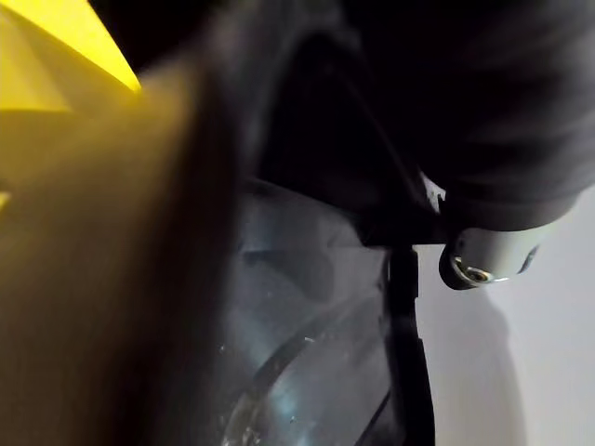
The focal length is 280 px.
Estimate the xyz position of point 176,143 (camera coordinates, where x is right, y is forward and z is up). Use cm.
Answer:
(-3.0, 6.6, 2.1)

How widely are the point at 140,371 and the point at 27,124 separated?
0.172 feet

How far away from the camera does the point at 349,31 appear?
79 mm

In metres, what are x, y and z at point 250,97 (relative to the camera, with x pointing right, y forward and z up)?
(-0.016, 0.081, 0.040)

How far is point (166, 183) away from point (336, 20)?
2.47 inches

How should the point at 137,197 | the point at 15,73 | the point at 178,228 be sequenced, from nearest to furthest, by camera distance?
the point at 15,73, the point at 137,197, the point at 178,228

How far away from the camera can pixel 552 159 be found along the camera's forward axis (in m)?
0.089

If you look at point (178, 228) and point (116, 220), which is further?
point (178, 228)

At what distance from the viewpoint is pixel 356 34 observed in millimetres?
79

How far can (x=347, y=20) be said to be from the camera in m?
0.086

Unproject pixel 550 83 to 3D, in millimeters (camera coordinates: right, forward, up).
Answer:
(67, 74, 41)

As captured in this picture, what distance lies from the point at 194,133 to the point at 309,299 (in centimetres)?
7.7

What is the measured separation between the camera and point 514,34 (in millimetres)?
67

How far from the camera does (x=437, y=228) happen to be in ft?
0.443

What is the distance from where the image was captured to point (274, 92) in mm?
88

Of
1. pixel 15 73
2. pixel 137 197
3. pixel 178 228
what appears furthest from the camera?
pixel 178 228

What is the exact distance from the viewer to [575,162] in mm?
90

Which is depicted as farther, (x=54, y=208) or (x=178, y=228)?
(x=178, y=228)

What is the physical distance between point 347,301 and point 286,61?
0.337ft

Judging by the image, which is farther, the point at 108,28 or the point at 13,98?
the point at 108,28

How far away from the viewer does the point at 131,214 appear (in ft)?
0.231

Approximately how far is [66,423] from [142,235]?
0.152 ft
